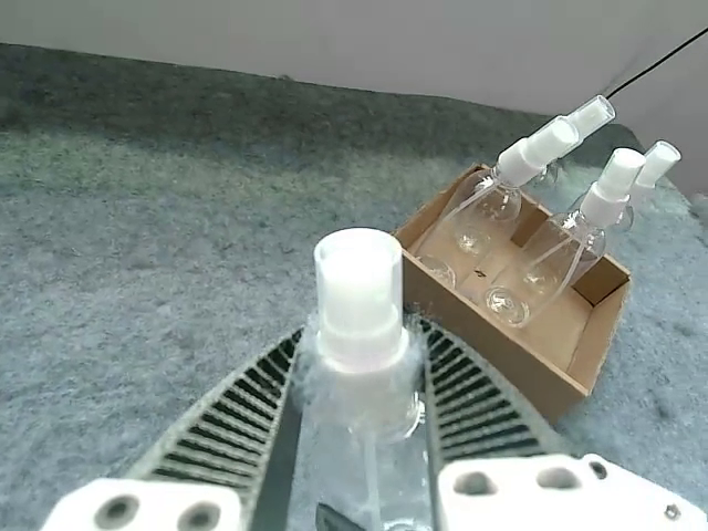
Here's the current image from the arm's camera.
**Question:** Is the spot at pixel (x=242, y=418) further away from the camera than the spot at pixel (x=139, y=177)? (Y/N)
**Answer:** N

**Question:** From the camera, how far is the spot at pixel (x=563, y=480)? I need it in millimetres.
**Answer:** 76

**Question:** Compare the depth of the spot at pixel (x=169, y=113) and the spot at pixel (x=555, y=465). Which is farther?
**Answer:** spot at pixel (x=169, y=113)

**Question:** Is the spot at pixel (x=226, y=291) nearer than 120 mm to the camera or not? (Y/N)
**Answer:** N

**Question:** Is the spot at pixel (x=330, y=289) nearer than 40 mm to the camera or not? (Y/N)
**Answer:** N

